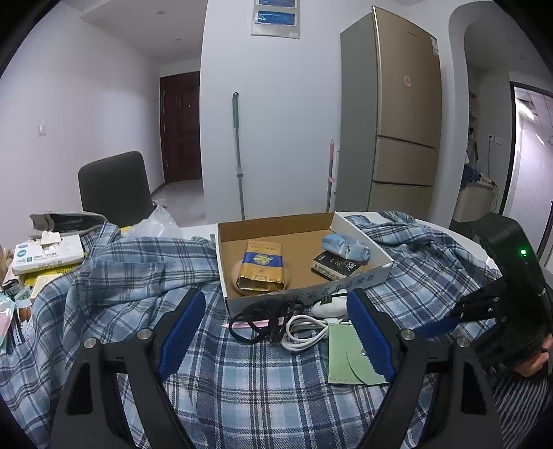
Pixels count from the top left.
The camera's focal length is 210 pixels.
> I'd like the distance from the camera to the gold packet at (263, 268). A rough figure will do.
267 mm
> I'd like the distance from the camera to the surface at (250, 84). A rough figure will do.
1101 mm
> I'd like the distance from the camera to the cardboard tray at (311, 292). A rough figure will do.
243 mm
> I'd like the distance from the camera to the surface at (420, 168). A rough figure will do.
1010 mm
